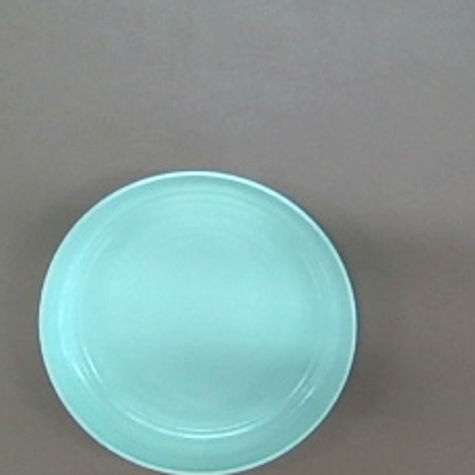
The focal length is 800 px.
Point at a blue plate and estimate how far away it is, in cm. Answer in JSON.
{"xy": [201, 325], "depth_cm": 52.4}
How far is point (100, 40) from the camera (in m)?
0.491
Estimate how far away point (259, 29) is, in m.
0.491
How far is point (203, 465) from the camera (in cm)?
52.5
